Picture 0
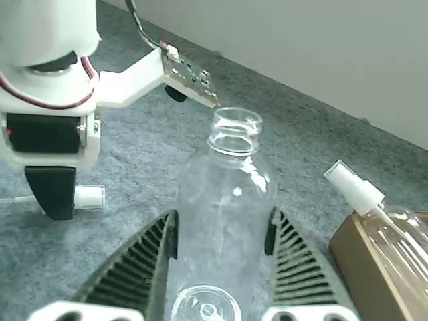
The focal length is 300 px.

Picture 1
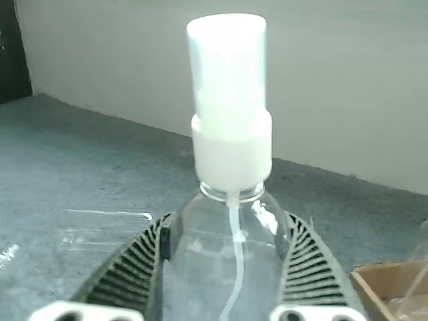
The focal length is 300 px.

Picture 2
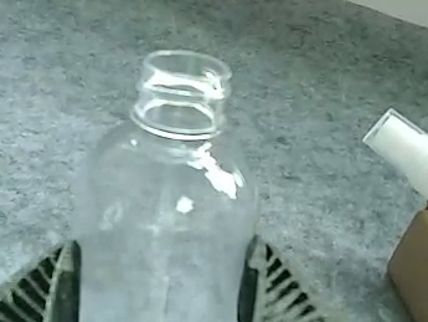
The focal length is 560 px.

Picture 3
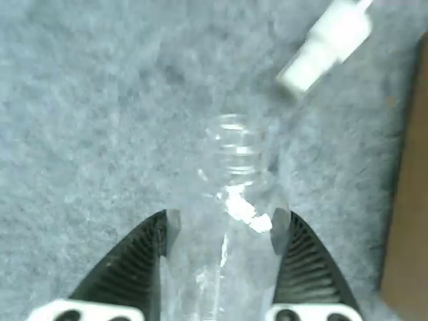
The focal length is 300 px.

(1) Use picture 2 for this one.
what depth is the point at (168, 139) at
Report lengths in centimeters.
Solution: ~11.9 centimetres
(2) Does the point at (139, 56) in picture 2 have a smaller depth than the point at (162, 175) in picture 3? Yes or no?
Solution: no
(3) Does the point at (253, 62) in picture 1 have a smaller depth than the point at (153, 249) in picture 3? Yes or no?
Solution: yes
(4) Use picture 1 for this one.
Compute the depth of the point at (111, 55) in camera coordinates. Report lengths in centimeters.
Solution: ~56.0 centimetres
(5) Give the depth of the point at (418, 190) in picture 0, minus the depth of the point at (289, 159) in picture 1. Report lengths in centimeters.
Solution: -14.4 centimetres
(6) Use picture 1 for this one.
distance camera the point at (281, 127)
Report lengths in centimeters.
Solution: ~47.3 centimetres
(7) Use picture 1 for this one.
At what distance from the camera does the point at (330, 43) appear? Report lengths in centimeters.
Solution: ~39.7 centimetres
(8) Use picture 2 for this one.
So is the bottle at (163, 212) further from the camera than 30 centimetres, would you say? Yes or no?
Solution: no
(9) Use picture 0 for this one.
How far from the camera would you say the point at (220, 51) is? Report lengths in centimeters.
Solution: ~49.2 centimetres
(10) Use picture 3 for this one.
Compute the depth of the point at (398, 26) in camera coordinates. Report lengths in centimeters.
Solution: ~15.6 centimetres
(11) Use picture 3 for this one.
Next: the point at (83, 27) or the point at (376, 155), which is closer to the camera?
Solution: the point at (83, 27)
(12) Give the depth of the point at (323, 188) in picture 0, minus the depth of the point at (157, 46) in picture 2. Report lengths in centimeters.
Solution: -5.1 centimetres
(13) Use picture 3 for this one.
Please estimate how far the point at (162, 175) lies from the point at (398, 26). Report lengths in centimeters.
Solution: ~14.6 centimetres
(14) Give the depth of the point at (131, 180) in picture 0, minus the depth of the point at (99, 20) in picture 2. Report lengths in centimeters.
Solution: -11.2 centimetres
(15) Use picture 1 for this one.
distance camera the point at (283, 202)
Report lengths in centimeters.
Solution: ~38.5 centimetres
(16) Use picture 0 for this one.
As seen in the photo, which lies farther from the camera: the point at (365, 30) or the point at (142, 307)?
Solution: the point at (365, 30)
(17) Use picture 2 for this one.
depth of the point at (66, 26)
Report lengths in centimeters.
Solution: ~36.0 centimetres
